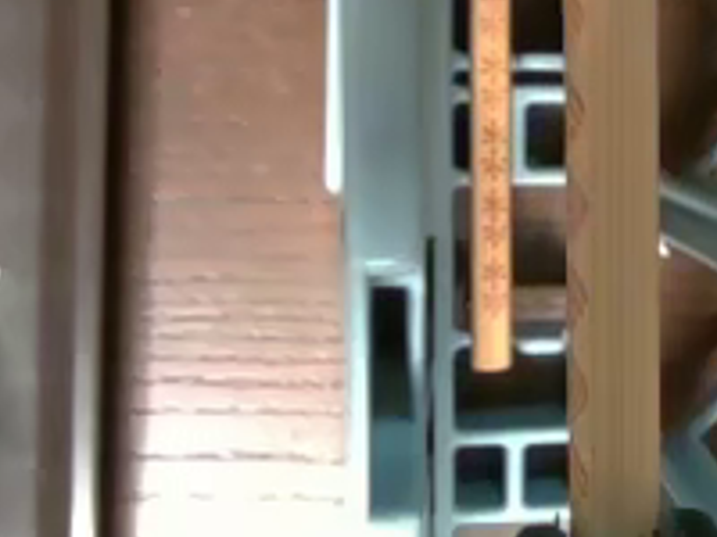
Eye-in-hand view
**Question:** camera to the spot at pixel x=155, y=170 distance pls
I need it in cm.
**Answer:** 23.6

**Question:** camera to the spot at pixel x=679, y=345 distance pls
I need it in cm.
**Answer:** 23.7

**Question:** camera to the spot at pixel x=288, y=338 distance pls
I need it in cm.
**Answer:** 24.1

**Question:** camera to the spot at pixel x=331, y=402 distance pls
I need it in cm.
**Answer:** 24.2

**Question:** camera to the spot at pixel x=238, y=134 distance pls
I need it in cm.
**Answer:** 23.5

**Question:** camera to the spot at pixel x=66, y=284 distance pls
I need it in cm.
**Answer:** 24.0

**Question:** Camera-to-spot at pixel x=464, y=248 range? I need it in cm.
**Answer:** 22.0

